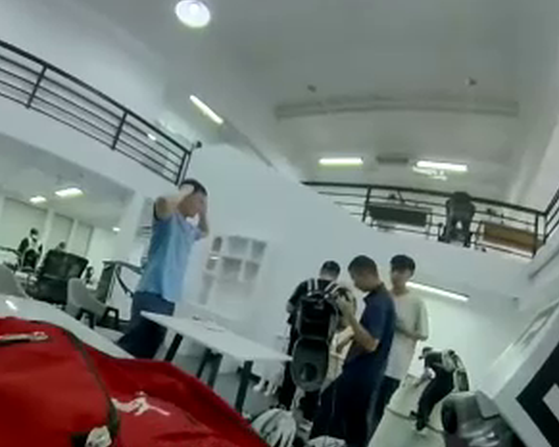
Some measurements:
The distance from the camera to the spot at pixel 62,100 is 3.75 m.
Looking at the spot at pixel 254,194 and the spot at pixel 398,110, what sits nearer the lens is the spot at pixel 254,194.
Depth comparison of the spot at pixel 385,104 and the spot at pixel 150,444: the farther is the spot at pixel 385,104.
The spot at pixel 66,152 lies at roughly 3.65 m from the camera.
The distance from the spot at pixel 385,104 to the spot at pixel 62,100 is 6.23 m.
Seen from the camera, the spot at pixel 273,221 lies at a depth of 4.34 m.
